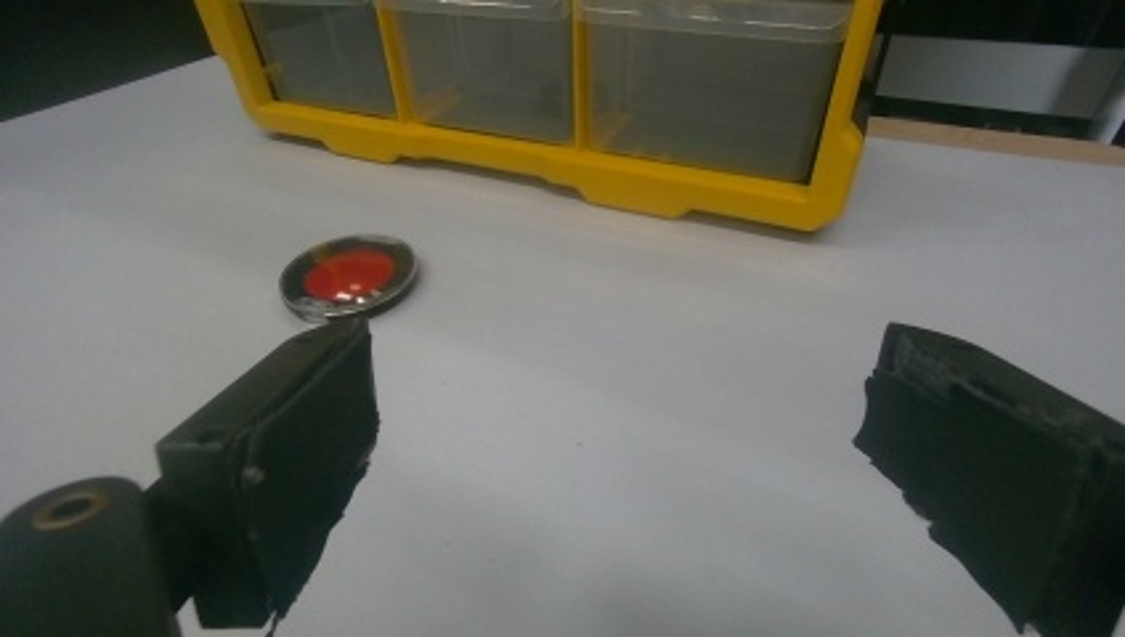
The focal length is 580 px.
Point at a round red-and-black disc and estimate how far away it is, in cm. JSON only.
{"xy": [354, 274], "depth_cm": 26.5}
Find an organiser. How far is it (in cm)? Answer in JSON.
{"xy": [669, 104], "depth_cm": 28.2}
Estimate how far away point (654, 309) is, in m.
0.249
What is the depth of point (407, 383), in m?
0.220
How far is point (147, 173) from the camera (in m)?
0.378
